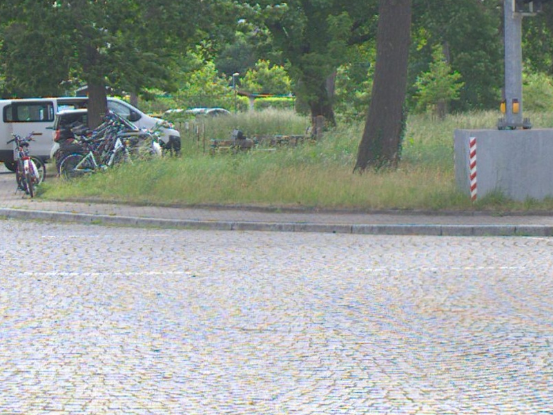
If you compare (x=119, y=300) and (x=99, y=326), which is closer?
(x=99, y=326)

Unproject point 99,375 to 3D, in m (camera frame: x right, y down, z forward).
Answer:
(-0.98, 0.93, 13.16)

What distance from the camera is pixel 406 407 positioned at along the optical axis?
11925 mm

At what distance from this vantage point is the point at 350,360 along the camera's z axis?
45.8 ft

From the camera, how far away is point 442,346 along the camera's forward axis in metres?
14.8

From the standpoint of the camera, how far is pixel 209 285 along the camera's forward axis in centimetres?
1978

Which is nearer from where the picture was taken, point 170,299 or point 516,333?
point 516,333

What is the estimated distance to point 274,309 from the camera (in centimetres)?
1756

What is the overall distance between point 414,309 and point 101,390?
218 inches

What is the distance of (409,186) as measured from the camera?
3197 cm

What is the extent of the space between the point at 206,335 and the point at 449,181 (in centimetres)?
2248

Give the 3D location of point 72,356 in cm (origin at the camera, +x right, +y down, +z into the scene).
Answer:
(-122, 89, 1415)

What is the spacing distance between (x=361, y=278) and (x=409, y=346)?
5.57 m

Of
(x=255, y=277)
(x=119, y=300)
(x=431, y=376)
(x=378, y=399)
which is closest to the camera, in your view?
(x=378, y=399)

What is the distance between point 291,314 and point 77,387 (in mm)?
4630

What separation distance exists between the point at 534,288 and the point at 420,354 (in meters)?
5.10

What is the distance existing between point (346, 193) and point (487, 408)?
21.2 meters

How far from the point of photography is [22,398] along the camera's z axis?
1202 centimetres

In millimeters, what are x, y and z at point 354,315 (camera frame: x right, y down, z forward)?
(561, 776, 17166)

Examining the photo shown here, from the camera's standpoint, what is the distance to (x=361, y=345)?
14833mm

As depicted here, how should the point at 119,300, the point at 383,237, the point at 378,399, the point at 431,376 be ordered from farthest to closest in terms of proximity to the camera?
the point at 383,237 > the point at 119,300 > the point at 431,376 > the point at 378,399

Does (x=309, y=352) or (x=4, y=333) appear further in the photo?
(x=4, y=333)

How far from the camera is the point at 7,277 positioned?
2043cm
